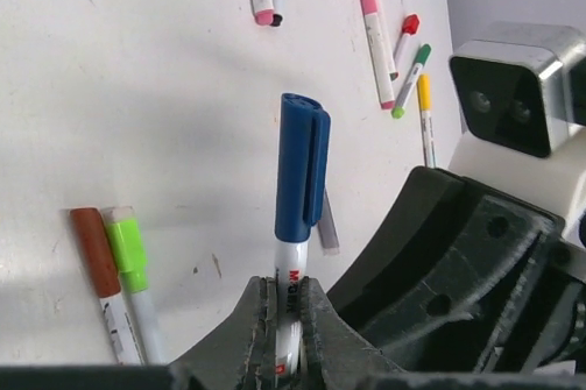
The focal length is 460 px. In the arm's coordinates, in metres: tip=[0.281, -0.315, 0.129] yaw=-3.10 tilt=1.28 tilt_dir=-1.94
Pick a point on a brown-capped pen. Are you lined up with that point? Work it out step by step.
Brown-capped pen: at (96, 249)
Spot straight below the gripper: (117, 298)
Offset right in the picture ≈ -0.012 m
Offset up in the picture ≈ 0.021 m
Picture right, in the arm's axes = (cos(yaw), sin(yaw)) = (cos(-3.10), sin(-3.10)) = (-0.999, -0.042)
Picture up, in the arm's axes = (-sin(yaw), cos(yaw)) = (0.042, -0.999)
Move = offset right × picture right + offset up × picture up = -0.012 × (-0.999, -0.042) + 0.021 × (0.042, -0.999) = (0.013, -0.020) m
Target = tip + move = (0.281, -0.315) + (0.013, -0.020) = (0.294, -0.335) m
Distance to move = √(0.013² + (-0.020)²) = 0.024 m
Lined up (within 0.02 m)? 0.024 ≥ 0.02, so no
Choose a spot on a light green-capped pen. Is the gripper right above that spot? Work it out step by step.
Light green-capped pen: at (128, 248)
Spot straight below the gripper: (117, 298)
Offset right in the picture ≈ 0.002 m
Offset up in the picture ≈ 0.023 m
Picture right, in the arm's axes = (cos(yaw), sin(yaw)) = (cos(-3.10), sin(-3.10)) = (-0.999, -0.042)
Picture up, in the arm's axes = (-sin(yaw), cos(yaw)) = (0.042, -0.999)
Move = offset right × picture right + offset up × picture up = 0.002 × (-0.999, -0.042) + 0.023 × (0.042, -0.999) = (-0.001, -0.023) m
Target = tip + move = (0.281, -0.315) + (-0.001, -0.023) = (0.280, -0.338) m
Distance to move = √((-0.001)² + (-0.023)²) = 0.023 m
Lined up (within 0.02 m)? 0.023 ≥ 0.02, so no
